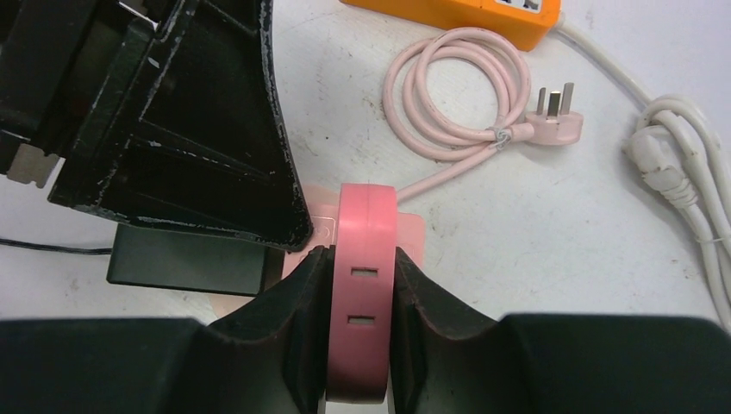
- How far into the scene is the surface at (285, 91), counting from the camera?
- roughly 262 mm
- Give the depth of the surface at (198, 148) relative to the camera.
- roughly 111 mm
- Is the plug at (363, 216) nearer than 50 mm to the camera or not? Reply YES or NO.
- NO
